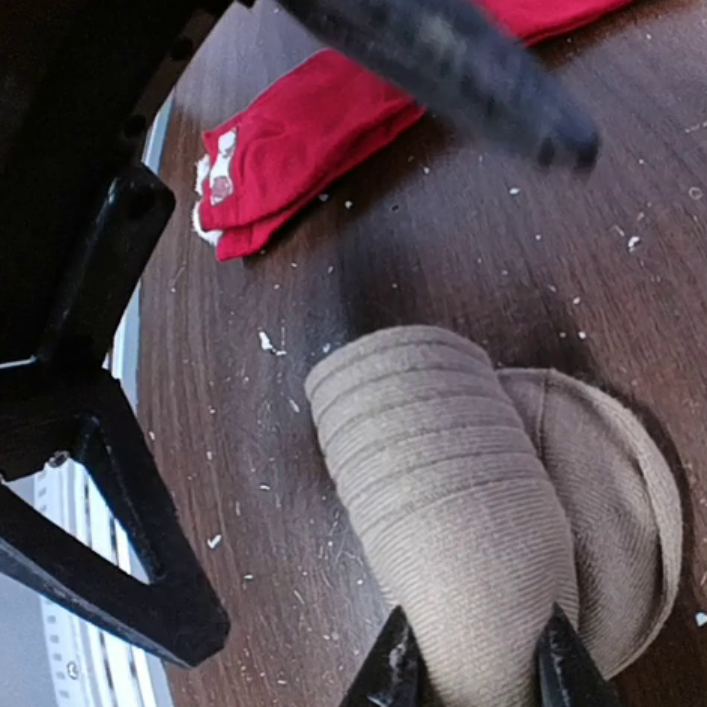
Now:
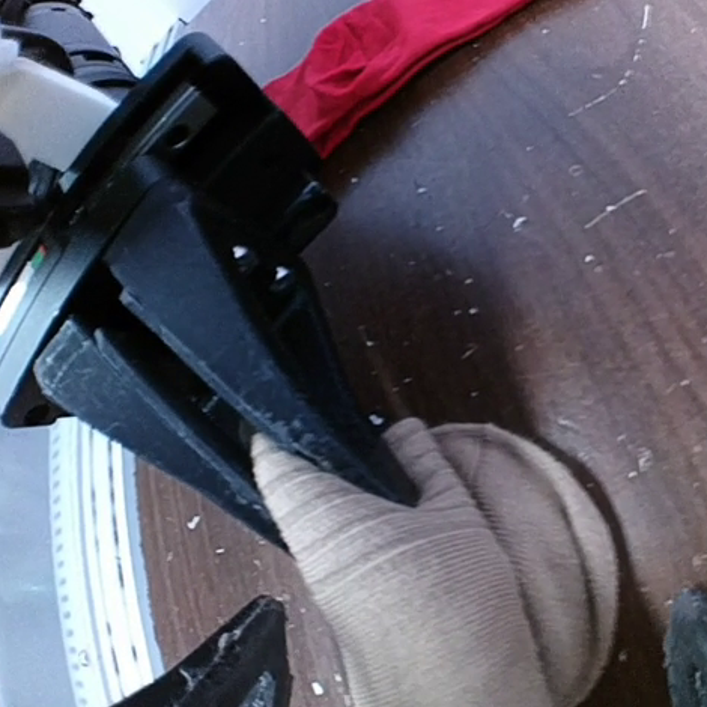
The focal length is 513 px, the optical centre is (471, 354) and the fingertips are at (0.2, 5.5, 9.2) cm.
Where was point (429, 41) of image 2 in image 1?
[522, 27]
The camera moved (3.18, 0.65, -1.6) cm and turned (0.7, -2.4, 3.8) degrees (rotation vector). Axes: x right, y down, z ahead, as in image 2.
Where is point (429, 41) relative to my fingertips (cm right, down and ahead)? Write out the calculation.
In image 1: (522, 27)
Lens distortion: too large to triangulate
Depth ≈ 16.2 cm
Right of the camera ≈ -1.5 cm
Down from the camera ≈ -11.4 cm
Offset = (right, down, depth) - fingertips = (-1.5, -11.4, 16.2) - (0.2, 5.5, 9.2) = (-1.7, -16.9, 7.0) cm
Would the fingertips close on that exact spot? no
